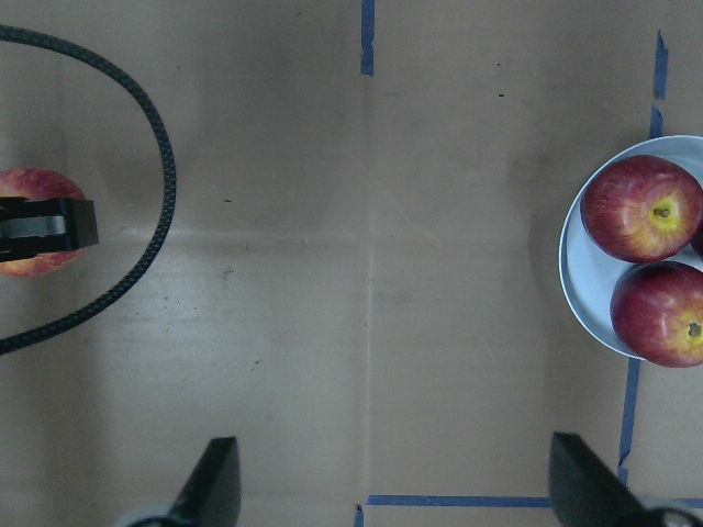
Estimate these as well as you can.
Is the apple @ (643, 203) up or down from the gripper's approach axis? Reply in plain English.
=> In the end effector's frame, pointing straight at the apple @ (643, 203) requires the gripper to move up.
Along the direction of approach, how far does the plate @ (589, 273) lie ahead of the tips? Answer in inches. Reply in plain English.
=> The axial distance from the jaws to the plate @ (589, 273) is 10.4 inches.
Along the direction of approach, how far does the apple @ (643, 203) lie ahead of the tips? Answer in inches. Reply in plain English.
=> The axial distance from the jaws to the apple @ (643, 203) is 8.0 inches.
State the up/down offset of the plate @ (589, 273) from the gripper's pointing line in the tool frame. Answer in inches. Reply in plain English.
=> On the wrist cam picture, the plate @ (589, 273) is away from where the fingers aim, vertically, by 0.8 inches up.
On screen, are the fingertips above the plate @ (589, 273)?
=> No.
